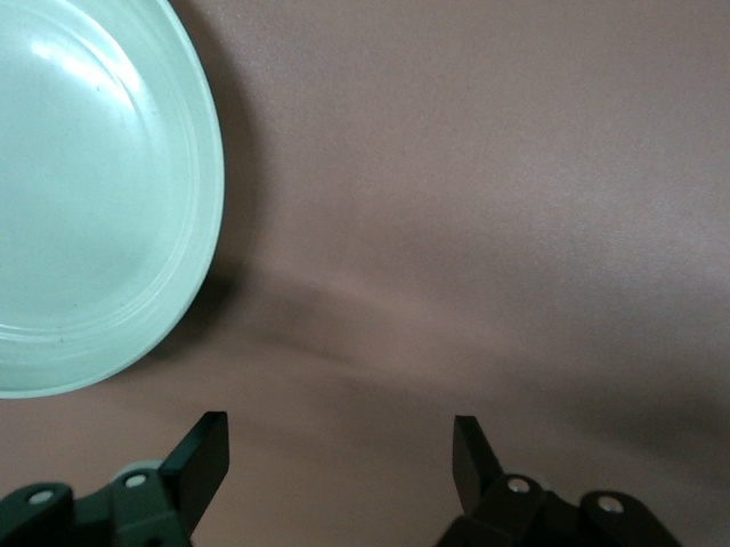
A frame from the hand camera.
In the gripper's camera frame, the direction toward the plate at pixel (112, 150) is up.
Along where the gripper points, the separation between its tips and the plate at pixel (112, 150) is one inch.
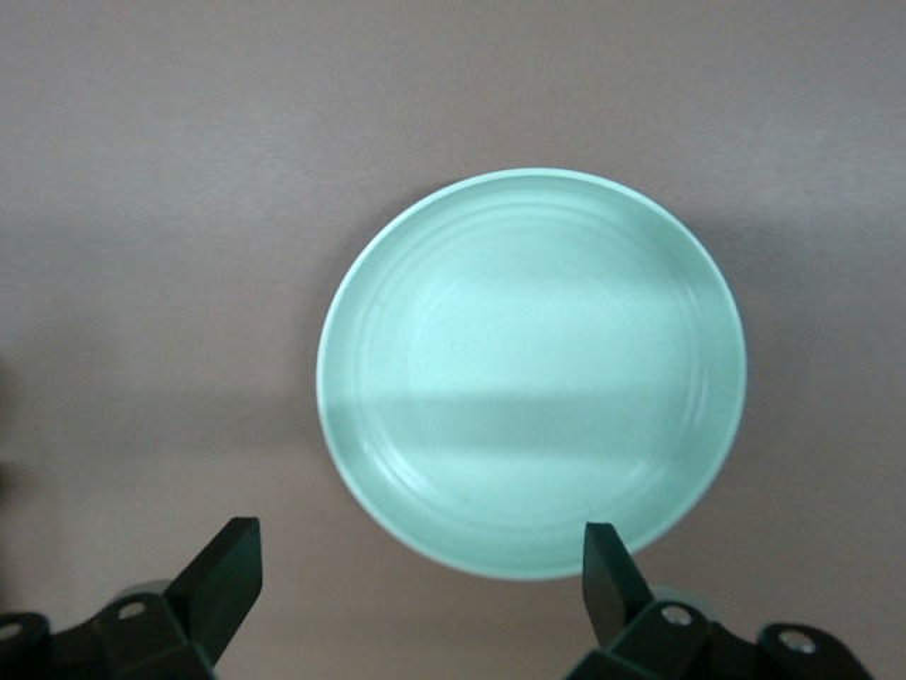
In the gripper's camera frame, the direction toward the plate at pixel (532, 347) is up.
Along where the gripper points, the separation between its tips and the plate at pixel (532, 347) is five inches.
